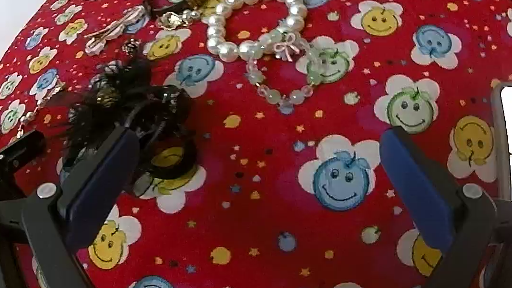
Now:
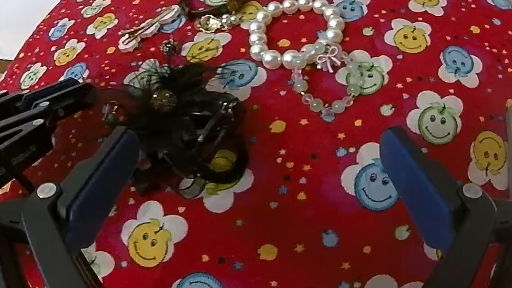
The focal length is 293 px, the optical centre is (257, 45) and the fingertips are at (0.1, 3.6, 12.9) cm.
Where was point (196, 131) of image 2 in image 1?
[150, 128]
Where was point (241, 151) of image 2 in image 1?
[190, 146]
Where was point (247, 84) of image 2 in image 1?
[204, 79]
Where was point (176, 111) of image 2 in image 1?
[117, 106]
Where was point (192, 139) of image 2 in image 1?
[146, 136]
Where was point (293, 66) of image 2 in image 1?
[248, 57]
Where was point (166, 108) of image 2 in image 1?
[107, 103]
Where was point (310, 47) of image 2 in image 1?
[266, 36]
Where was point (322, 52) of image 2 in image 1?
[279, 41]
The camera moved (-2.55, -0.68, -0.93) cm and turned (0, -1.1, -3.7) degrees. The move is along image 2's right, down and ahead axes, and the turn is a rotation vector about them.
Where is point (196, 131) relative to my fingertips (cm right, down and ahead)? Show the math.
In image 1: (150, 128)
Lens distortion: too large to triangulate
Estimated depth ≈ 14.3 cm
Right of the camera ≈ -3.2 cm
Down from the camera ≈ 4.4 cm
Offset = (right, down, depth) - fingertips = (-3.2, 4.4, 14.3) - (0.1, 3.6, 12.9) = (-3.3, 0.8, 1.4) cm
Is that point where the fingertips would close? maybe
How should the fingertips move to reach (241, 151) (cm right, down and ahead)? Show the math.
In image 1: (190, 146)
Lens distortion: small
Without the rotation = (190, 146) rotated by (0, 1.1, 3.7) degrees = (190, 141)
Parallax in x = 190 - 241 = -51 px
Pixels from centre = 190 - 257 = -67 px
Depth = (focal length * move right - pixels from centre * move ahead) / parallax = (293 * (-2.55) - (-67) * (-0.93)) / (-51) = (-747.15 - 62.31) / (-51) = -809.46 / (-51) = 15.9 cm
Right of the camera ≈ -0.9 cm
Down from the camera ≈ 6.0 cm
Offset = (right, down, depth) - fingertips = (-0.9, 6.0, 15.9) - (0.1, 3.6, 12.9) = (-1.0, 2.4, 3.0) cm
Is that point where the fingertips would close? no
